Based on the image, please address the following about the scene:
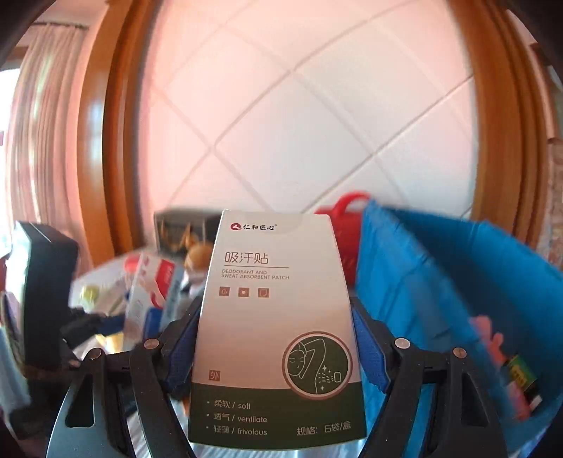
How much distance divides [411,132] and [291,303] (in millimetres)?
795

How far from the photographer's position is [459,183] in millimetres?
601

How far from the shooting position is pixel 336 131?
652mm

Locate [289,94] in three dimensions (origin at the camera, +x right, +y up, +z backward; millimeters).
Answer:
(43, 510, -634)

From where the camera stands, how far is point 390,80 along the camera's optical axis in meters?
0.537

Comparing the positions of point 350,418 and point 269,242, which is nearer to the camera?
point 350,418

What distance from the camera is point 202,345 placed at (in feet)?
0.281

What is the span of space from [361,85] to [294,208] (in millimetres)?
522

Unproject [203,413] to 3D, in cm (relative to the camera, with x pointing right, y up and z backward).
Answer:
(-2.9, -6.9, -6.2)

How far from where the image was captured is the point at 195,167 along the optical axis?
786 millimetres

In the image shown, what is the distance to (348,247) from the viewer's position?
0.605m

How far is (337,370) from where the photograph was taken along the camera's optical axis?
82 mm

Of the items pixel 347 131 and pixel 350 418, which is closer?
pixel 350 418

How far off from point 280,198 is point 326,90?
0.431m

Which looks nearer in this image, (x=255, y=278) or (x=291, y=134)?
(x=255, y=278)

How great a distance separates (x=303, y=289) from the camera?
0.110 m

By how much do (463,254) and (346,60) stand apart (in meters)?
0.753
